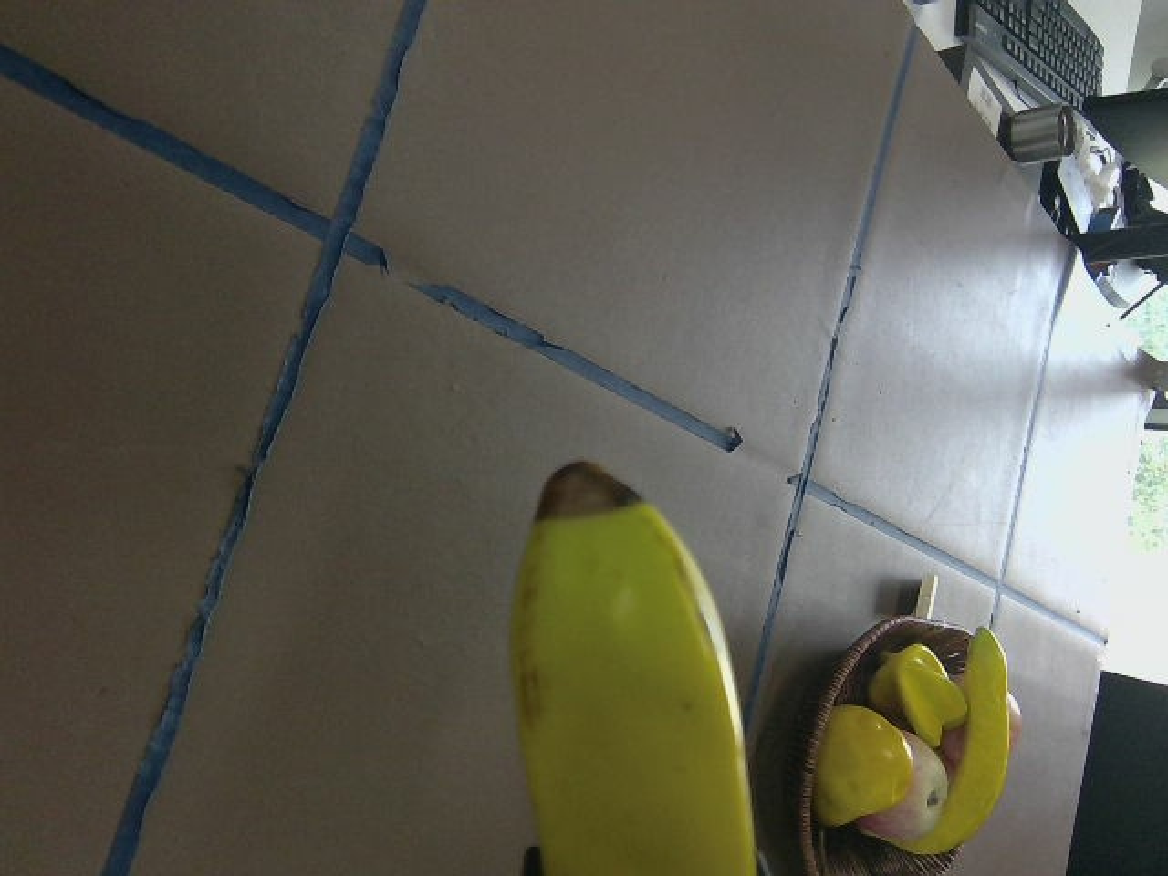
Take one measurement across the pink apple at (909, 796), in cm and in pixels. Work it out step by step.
True size ≈ 7.2 cm
Opposite edges: (888, 837), (934, 752)
Size in pixels = sqrt((934 - 888)^2 + (837 - 752)^2) = 97 px
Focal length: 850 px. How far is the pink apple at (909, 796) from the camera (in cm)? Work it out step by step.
Distance from the camera = focal length * true size / size in pixels = 850 * 7.2 / 97 = 63.1 cm
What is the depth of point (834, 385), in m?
0.657
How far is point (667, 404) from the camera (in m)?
0.529
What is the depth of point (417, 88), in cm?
39.7
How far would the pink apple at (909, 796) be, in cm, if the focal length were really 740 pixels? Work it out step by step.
Distance from the camera = focal length * true size / size in pixels = 740 * 7.2 / 97 = 54.9 cm
